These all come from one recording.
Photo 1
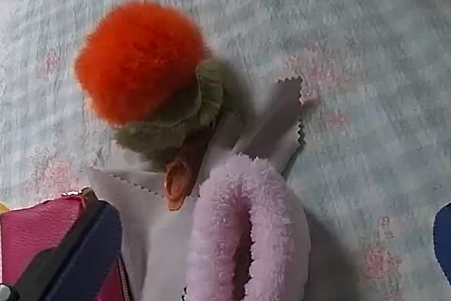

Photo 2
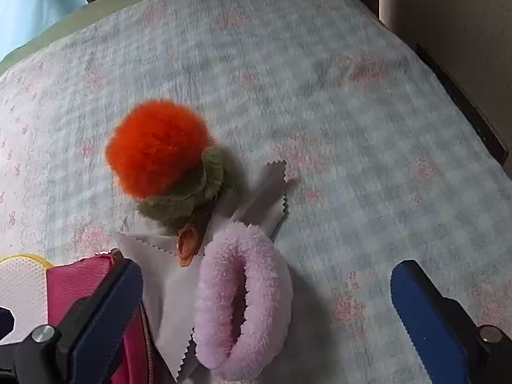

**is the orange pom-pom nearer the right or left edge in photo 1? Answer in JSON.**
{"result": "left"}

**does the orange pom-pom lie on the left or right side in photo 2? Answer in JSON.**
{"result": "left"}

